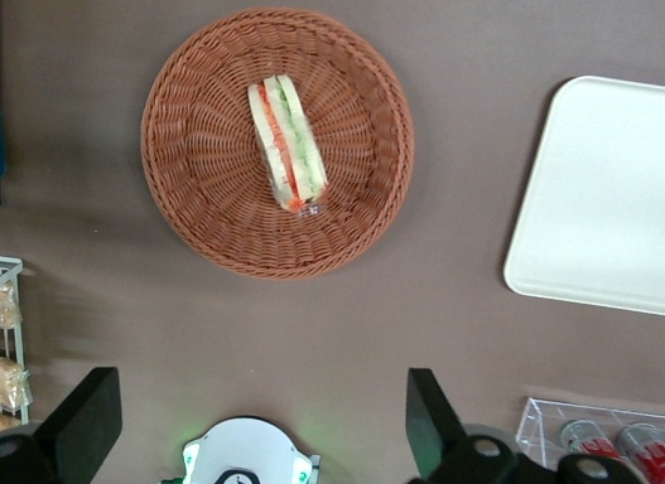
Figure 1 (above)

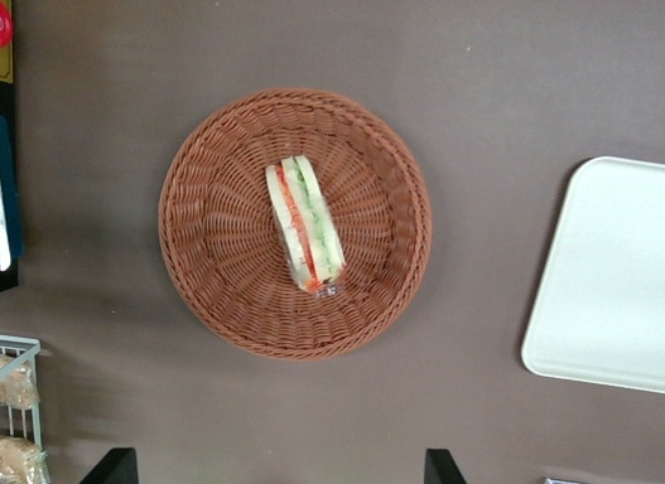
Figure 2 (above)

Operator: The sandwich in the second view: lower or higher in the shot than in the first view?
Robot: lower
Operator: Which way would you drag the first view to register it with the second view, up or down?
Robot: down
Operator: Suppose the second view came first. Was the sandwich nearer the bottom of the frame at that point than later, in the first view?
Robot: yes
